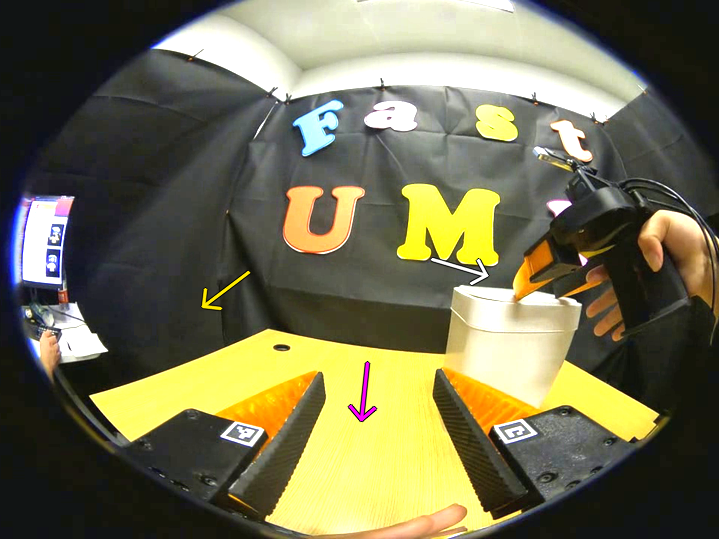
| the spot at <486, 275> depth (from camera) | 0.673 m |
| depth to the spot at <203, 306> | 0.744 m |
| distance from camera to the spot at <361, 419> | 0.342 m |
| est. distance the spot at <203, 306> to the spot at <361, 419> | 0.723 m |
